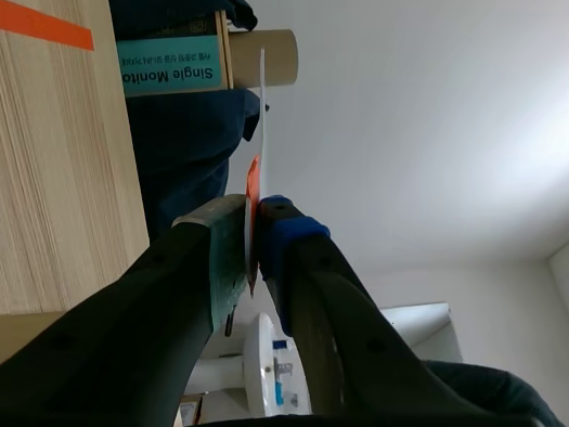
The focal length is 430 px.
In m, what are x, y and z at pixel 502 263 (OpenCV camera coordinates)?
(1.302, 0.301, 2.501)

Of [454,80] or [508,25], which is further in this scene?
[454,80]

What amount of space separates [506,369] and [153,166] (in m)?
2.438

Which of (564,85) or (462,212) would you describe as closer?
(564,85)

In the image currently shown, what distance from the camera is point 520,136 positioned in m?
1.424

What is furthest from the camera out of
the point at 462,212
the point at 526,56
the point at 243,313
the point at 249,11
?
the point at 243,313

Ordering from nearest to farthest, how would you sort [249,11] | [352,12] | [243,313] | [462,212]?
[249,11]
[352,12]
[462,212]
[243,313]

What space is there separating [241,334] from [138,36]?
2.120 meters

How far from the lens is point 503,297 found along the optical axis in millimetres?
2450

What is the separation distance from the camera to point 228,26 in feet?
1.840

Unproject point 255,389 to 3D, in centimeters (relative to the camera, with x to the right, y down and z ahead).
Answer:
(-14.5, 87.6, 213.7)

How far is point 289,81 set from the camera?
0.609m

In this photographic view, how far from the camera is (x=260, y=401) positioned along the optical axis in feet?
6.928

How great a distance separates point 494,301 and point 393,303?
1.916 feet

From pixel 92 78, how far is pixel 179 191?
23.6cm

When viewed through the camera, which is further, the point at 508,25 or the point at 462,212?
the point at 462,212

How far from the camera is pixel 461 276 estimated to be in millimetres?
2507

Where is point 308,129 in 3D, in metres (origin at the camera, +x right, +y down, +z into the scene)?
(0.077, -0.271, 1.362)

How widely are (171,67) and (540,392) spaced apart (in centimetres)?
257.9

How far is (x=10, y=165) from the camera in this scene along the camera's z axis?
10.73 inches

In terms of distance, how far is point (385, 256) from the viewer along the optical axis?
7.568 feet

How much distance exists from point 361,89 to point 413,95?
16.4 cm

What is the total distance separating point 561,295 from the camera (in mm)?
2403
